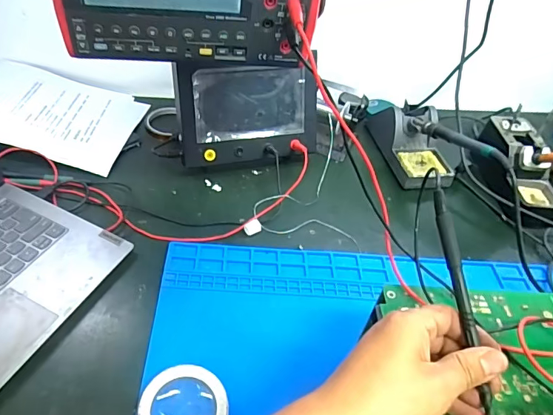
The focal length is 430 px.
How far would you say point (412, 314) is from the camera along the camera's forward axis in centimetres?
29.4

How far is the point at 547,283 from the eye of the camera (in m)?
0.571

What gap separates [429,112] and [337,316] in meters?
0.412

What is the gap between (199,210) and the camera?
59.9cm

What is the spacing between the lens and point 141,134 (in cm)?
70.6

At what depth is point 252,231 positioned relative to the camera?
0.576 meters

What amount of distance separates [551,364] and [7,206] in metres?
0.608

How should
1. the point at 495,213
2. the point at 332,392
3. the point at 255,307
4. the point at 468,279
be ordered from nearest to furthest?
the point at 332,392
the point at 255,307
the point at 468,279
the point at 495,213

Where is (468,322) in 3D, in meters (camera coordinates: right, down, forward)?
(0.133, 0.080, 0.310)

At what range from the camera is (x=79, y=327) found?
44.3 centimetres

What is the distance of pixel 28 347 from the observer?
1.350 feet

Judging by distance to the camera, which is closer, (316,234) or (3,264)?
(3,264)

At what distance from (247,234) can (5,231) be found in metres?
0.301

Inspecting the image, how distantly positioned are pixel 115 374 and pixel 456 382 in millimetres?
310

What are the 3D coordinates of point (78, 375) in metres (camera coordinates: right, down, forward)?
(-0.193, 0.163, 0.408)

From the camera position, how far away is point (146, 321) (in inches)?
18.24

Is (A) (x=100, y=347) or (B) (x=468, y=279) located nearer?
(A) (x=100, y=347)

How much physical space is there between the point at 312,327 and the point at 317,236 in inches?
6.06

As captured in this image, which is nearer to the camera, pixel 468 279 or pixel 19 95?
pixel 468 279

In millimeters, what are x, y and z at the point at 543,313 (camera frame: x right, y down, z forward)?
(231, 92, 392)

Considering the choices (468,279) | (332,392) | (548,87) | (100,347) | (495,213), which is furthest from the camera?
(548,87)

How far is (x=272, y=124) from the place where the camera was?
63.8 cm

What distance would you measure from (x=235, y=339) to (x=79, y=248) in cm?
21.7
